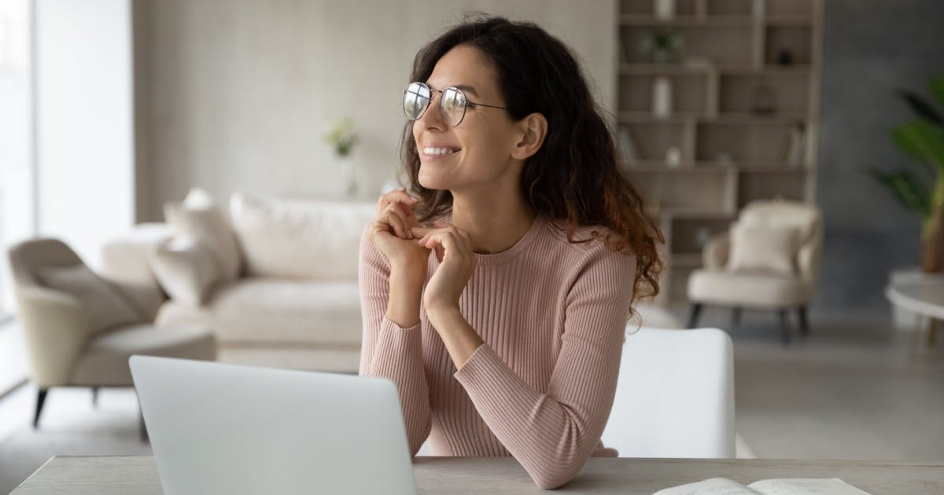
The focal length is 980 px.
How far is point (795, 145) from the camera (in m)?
7.21
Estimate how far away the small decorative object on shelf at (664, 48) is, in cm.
715.6
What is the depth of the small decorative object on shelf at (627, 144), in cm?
730.9
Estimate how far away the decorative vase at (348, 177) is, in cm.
691.4
